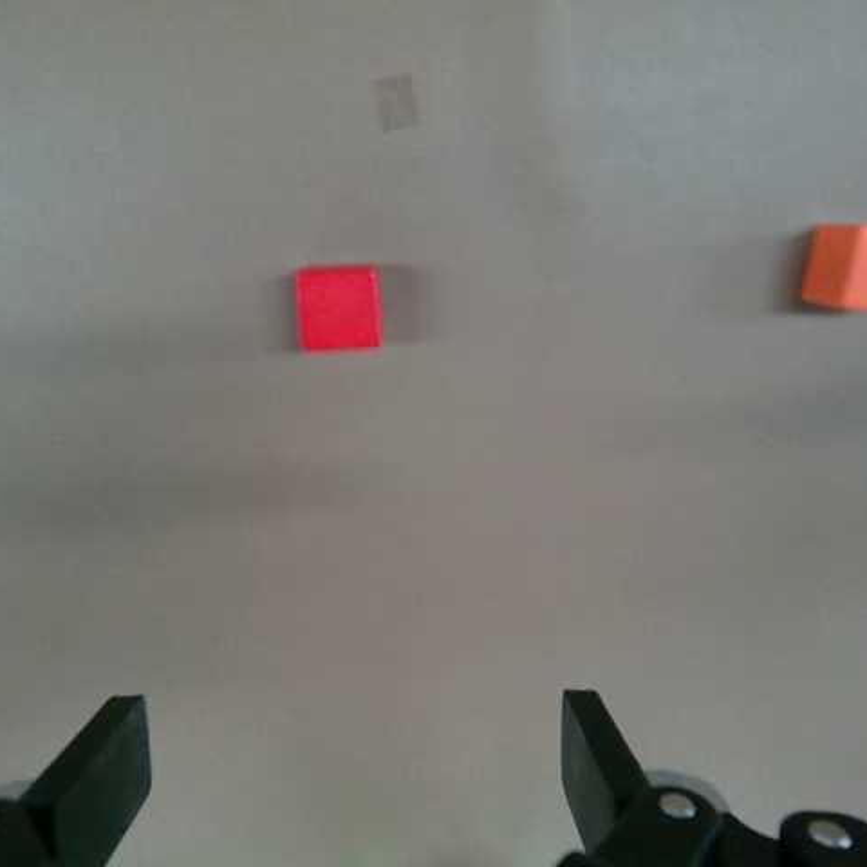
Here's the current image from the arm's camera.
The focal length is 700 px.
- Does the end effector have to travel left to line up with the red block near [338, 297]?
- Yes
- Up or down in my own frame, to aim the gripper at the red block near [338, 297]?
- Up
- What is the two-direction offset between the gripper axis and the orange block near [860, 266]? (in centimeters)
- 28.6 cm to the right, 14.5 cm up
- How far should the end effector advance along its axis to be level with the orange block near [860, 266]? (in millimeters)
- 269 mm
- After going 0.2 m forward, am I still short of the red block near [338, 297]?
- Yes
